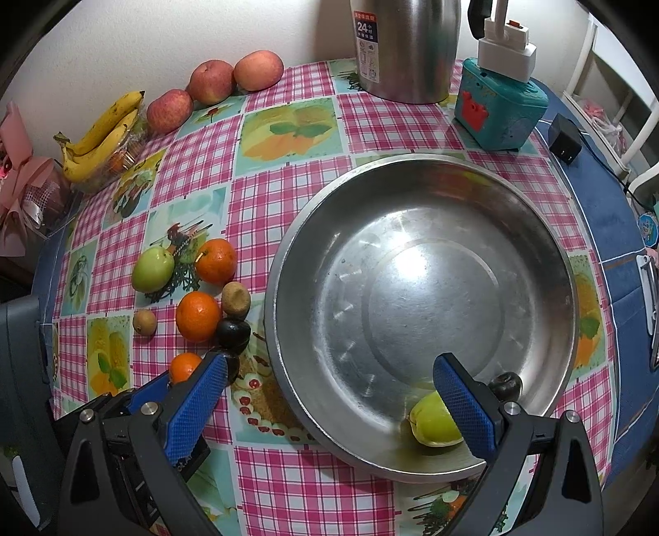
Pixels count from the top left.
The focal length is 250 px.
What is the distance between the camera and the teal box located at (500, 111)?
A) 5.9 in B) 17.1 in C) 10.1 in

A

What is the distance between the camera and the dark plum located at (506, 385)?
A) 2.6 in B) 5.2 in

B

What is the distance between the camera and the green fruit located at (433, 420)?
A) 2.7 in B) 4.8 in

B

What is the distance between the camera and the steel bowl located at (412, 288)?
A) 10.8 in B) 7.1 in C) 4.7 in

B

What is the distance between the camera and pixel (348, 319)?
A) 13.1 in B) 2.1 in C) 3.9 in D) 7.1 in

D

